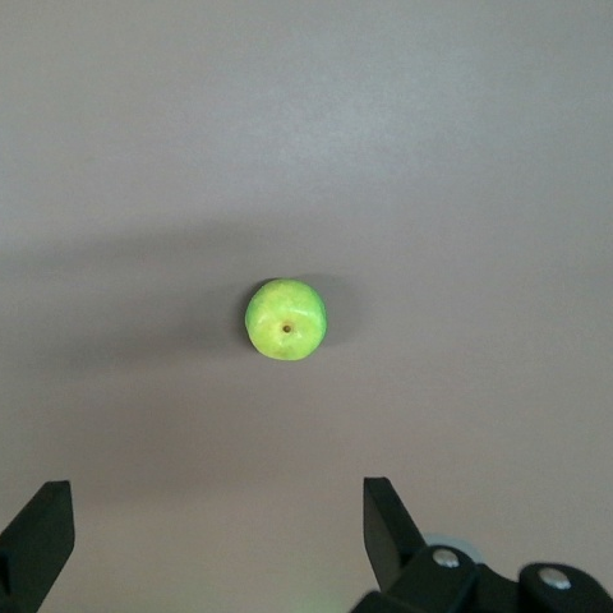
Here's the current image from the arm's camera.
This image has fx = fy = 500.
* **the apple forward separation from the gripper tips along the approach axis:** 316 millimeters
* **planar end effector move to the apple:** 48 millimeters right, 16 millimeters up
